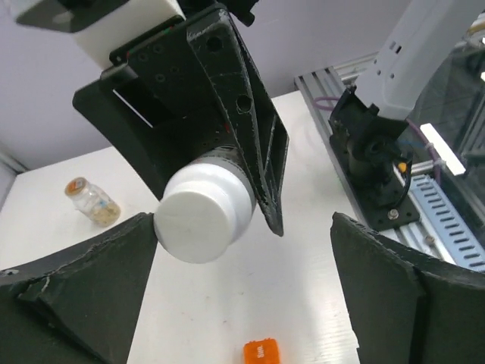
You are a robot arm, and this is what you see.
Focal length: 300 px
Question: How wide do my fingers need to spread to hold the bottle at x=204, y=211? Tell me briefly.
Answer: I'd say 5.6 centimetres.

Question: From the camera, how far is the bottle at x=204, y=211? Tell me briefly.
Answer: Approximately 13.9 centimetres.

